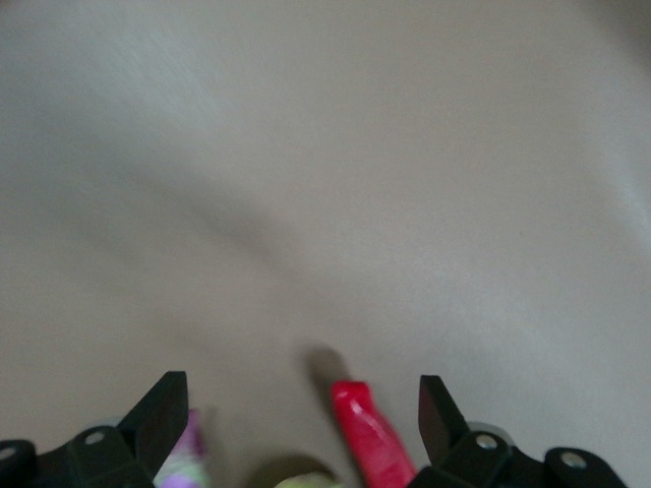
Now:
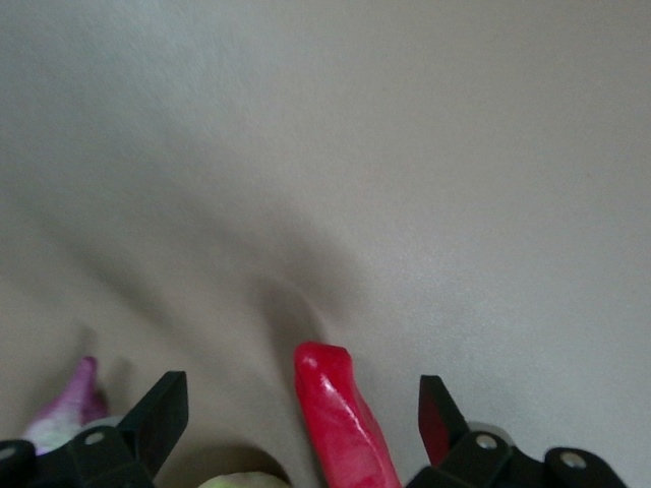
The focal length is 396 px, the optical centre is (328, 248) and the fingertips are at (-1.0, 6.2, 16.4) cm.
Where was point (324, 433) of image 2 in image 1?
[357, 440]
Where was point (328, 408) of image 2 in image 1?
[357, 423]
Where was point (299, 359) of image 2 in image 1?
[334, 392]
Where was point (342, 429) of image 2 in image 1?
[369, 436]
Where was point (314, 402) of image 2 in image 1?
[347, 420]
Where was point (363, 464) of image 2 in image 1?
[386, 458]
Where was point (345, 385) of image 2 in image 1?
[368, 406]
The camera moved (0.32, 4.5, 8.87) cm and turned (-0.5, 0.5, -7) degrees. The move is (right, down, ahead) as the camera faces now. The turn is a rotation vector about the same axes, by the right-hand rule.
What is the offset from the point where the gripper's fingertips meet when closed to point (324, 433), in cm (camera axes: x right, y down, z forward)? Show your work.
Match in image 1: (357, 440)
Lens distortion: small
Corrected for the turn = (357, 440) rotated by (0.5, -0.5, 7) degrees = (330, 438)
Shift in x = 330 - 324 = 6 px, too small to triangulate
Depth ≈ 16.8 cm
Right of the camera = (x - centre x) × depth / focal length = (324 - 328) × 16.8 / 396 = -0.2 cm
Down from the camera = (y - centre y) × depth / focal length = (433 - 248) × 16.8 / 396 = 7.8 cm
From the fingertips = (right, down, depth) - fingertips = (-0.2, 7.8, 16.8) - (-1.0, 6.2, 16.4) = (0.8, 1.6, 0.4) cm
Between the fingers? maybe
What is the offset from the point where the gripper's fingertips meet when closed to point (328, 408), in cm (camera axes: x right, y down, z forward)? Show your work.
Match in image 1: (357, 423)
Lens distortion: small, but the point shifts too little to triangulate reliably
Depth ≈ 16.5 cm
Right of the camera = (x - centre x) × depth / focal length = (328 - 328) × 16.5 / 396 = 0.0 cm
Down from the camera = (y - centre y) × depth / focal length = (408 - 248) × 16.5 / 396 = 6.7 cm
From the fingertips = (right, down, depth) - fingertips = (0.0, 6.7, 16.5) - (-1.0, 6.2, 16.4) = (1.0, 0.5, 0.1) cm
Between the fingers? yes
